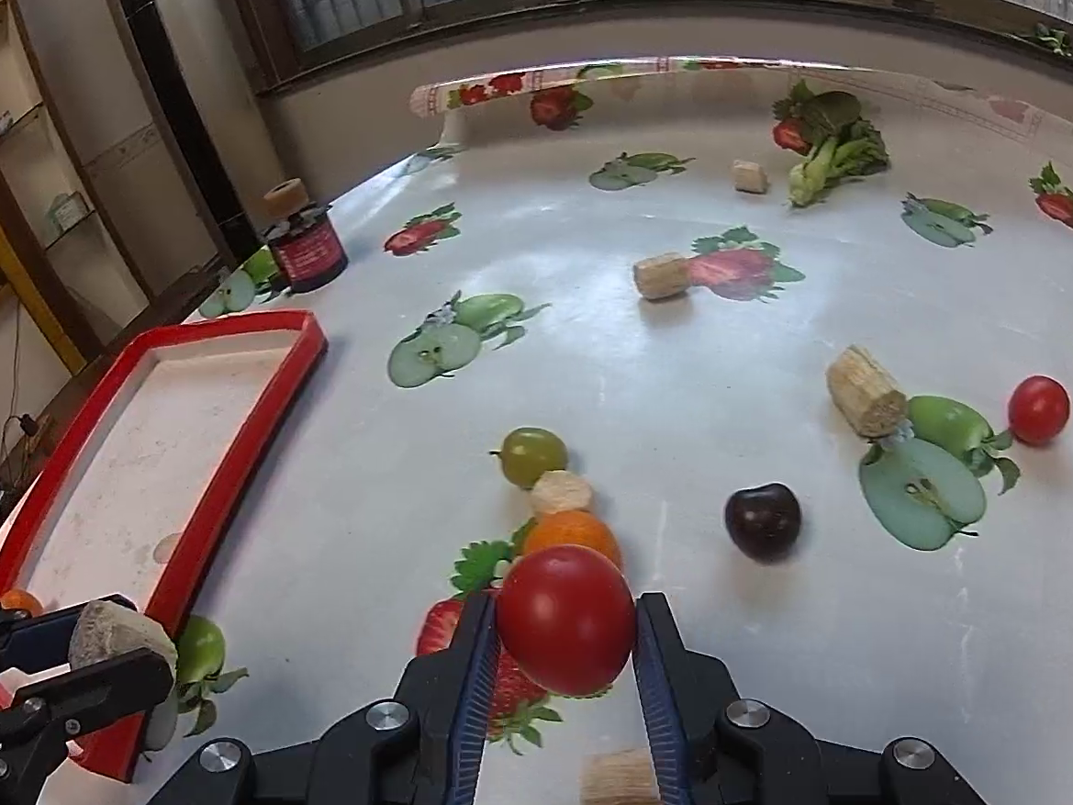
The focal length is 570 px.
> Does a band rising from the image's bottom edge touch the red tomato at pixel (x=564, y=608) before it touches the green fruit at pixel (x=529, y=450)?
yes
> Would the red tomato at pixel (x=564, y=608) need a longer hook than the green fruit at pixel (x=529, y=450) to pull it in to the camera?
no
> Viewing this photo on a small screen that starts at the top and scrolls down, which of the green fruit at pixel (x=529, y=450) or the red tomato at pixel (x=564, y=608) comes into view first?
the green fruit
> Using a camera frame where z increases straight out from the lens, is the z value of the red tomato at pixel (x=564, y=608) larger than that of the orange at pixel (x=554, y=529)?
no
